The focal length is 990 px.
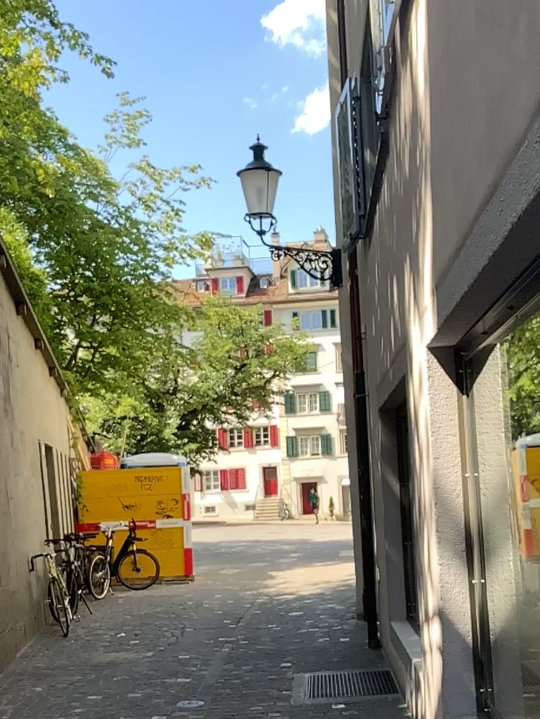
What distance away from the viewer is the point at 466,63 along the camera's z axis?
310 cm

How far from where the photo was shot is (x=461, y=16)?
313 centimetres

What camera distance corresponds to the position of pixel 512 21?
2.32m

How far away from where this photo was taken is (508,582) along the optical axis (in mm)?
4216

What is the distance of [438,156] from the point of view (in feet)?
13.2

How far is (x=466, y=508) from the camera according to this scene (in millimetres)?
4891

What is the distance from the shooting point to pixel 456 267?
3.35 meters
